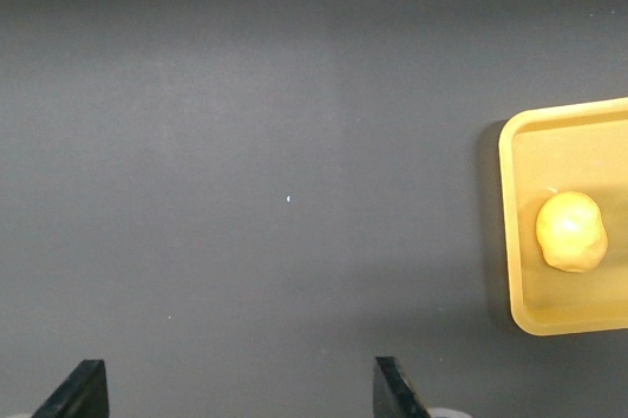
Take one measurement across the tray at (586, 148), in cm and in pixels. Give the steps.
Physical size ≈ 26.2 cm
Edge pixels: (570, 105), (586, 330)
Size in pixels = √((586 - 570)² + (330 - 105)²) = 226 px
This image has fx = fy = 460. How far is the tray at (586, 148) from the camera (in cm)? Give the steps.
Depth = focal length × physical size / size in pixels = 460 × 26.2 / 226 = 53.3 cm
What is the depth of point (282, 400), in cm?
59.6
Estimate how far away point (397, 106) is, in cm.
54.8
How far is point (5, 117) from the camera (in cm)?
58.3
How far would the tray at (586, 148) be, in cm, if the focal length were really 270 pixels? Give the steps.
Depth = focal length × physical size / size in pixels = 270 × 26.2 / 226 = 31.3 cm
